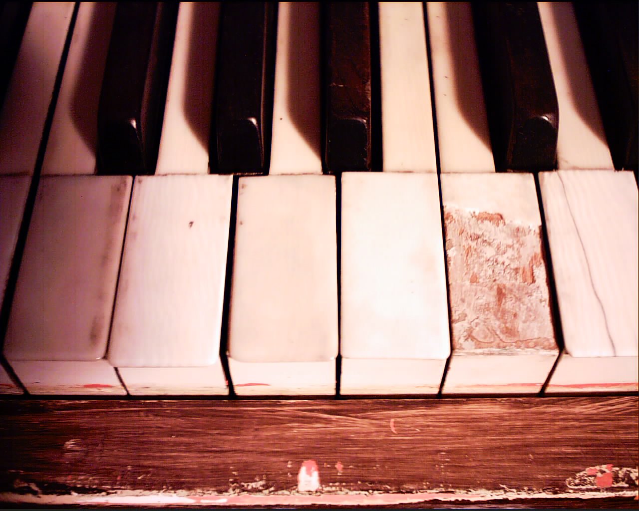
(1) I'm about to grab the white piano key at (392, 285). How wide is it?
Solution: 2.3 centimeters
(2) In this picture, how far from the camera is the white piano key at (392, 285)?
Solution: 17.3 centimeters
